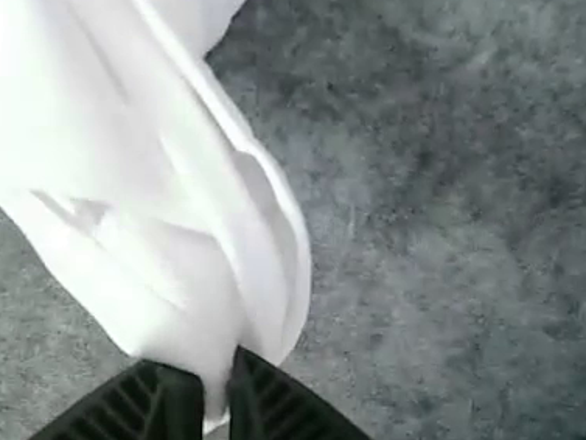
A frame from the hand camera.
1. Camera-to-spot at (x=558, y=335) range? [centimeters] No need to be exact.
21 centimeters from the camera.
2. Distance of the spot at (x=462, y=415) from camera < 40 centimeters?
Yes
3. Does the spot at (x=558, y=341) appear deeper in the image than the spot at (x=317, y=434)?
Yes
